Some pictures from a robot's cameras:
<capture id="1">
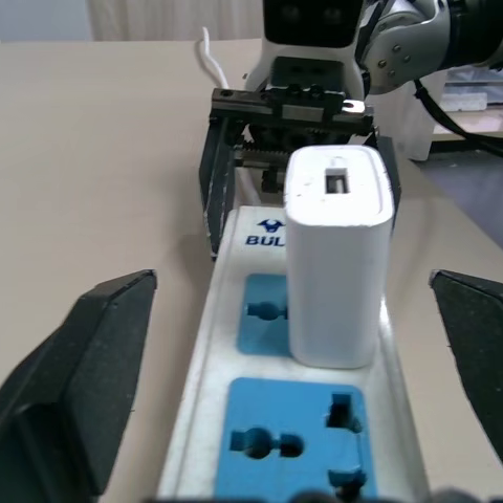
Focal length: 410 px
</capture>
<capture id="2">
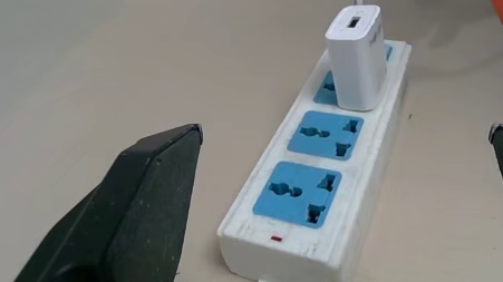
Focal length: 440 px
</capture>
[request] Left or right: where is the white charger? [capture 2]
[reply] right
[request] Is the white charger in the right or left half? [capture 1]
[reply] right
